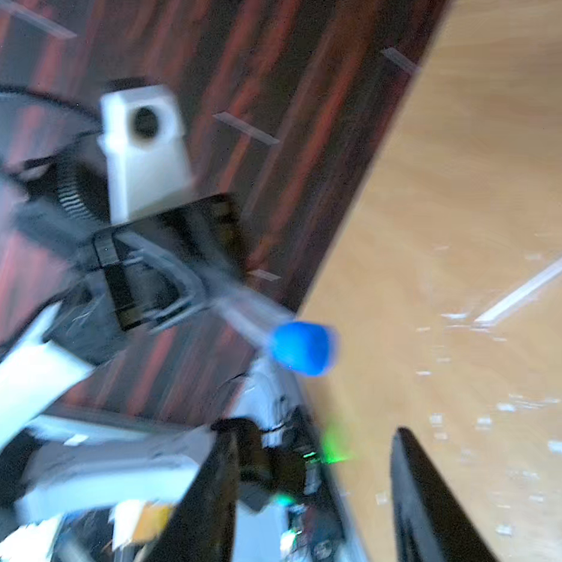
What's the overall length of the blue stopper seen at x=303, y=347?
around 23 mm

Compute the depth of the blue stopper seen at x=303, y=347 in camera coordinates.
around 139 mm

